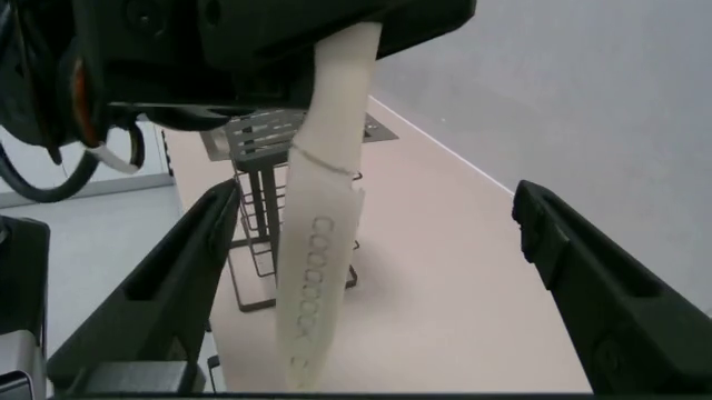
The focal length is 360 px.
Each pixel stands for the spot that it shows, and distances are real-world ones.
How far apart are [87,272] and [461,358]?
4.924 feet

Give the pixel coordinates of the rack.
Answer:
(258,222)

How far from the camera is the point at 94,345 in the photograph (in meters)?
0.062

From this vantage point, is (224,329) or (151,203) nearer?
(224,329)

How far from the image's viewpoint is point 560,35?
60.7 centimetres

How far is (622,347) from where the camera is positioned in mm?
73

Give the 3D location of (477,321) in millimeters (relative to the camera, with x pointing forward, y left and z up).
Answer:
(427, -146, -144)

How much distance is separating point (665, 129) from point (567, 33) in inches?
8.47

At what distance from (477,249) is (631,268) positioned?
0.462 meters

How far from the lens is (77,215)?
64.60 inches

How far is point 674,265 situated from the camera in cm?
52.3

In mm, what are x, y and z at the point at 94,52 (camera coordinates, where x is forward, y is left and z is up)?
(120, 86, 49)

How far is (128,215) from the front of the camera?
163.2 cm

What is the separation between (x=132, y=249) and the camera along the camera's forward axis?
1463 mm

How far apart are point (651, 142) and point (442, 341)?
1.405ft

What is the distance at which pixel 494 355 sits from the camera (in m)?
0.394

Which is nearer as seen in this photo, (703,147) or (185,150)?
(703,147)

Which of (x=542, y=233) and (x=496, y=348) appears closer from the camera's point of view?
(x=542, y=233)
